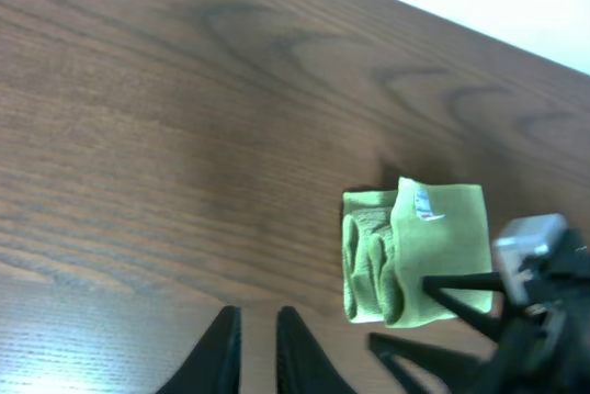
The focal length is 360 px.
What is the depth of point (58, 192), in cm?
27.9
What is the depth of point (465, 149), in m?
0.407
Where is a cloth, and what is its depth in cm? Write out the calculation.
Pixel: (412, 227)
Endpoints: (416, 182), (416, 326)
Span in pixels = 326 − 182 = 144 px
True span ≈ 13.1 cm
Distance from the camera = focal length × true span / span in pixels = 360 × 13.1 / 144 = 32.8 cm
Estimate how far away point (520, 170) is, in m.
0.427
